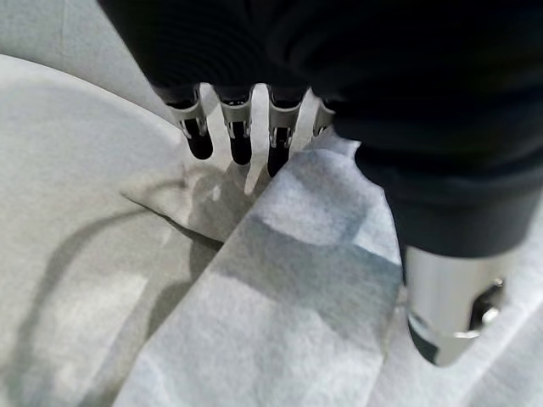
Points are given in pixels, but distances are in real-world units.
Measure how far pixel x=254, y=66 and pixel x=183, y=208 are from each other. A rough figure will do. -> 11 centimeters
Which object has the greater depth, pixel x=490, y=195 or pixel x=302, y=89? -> pixel x=302, y=89
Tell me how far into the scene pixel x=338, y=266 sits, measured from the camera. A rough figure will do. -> 9 centimeters
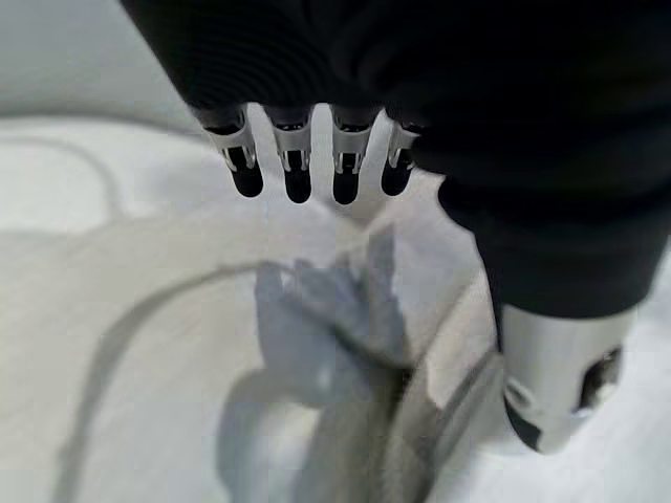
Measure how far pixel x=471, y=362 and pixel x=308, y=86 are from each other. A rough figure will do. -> 10 centimeters
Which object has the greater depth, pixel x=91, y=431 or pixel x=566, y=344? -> pixel x=91, y=431
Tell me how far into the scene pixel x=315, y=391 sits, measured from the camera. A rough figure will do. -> 15 centimeters
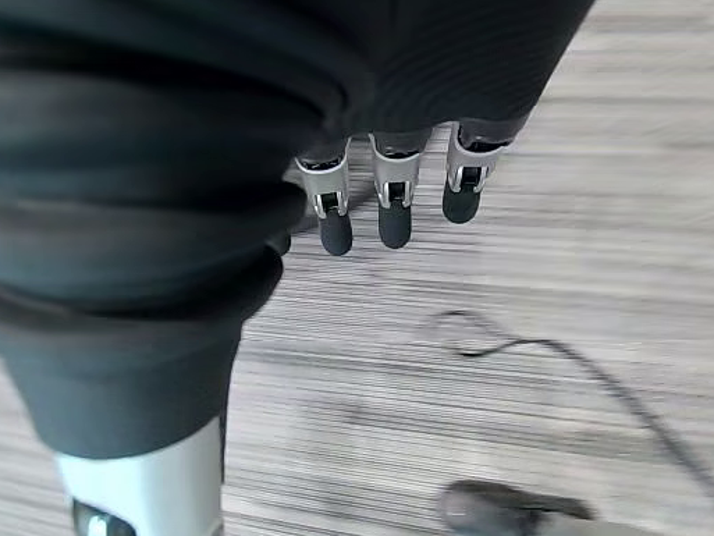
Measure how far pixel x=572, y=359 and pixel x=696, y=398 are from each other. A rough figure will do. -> 15 centimeters
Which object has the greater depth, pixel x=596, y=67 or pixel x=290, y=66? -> pixel x=596, y=67
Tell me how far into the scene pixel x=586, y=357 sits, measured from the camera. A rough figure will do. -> 58 centimeters
